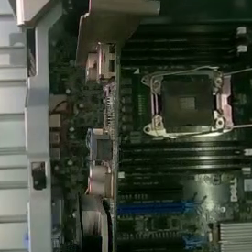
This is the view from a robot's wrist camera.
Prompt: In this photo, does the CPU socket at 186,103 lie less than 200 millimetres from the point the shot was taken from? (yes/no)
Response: No.

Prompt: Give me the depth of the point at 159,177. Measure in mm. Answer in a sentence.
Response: Judging by eye, the point at 159,177 is 412 millimetres from the camera.

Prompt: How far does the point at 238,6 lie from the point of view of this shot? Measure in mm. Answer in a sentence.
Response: The camera sees the point at 238,6 at a depth of 392 millimetres.

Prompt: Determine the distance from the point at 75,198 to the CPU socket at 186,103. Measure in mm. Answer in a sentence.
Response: The distance from the point at 75,198 to the CPU socket at 186,103 is 165 millimetres.

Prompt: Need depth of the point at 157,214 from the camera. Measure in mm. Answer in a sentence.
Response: The point at 157,214 lies at roughly 409 millimetres from the camera.

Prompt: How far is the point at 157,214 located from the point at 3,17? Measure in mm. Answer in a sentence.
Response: The 3D distance between the point at 157,214 and the point at 3,17 comes to 292 millimetres.

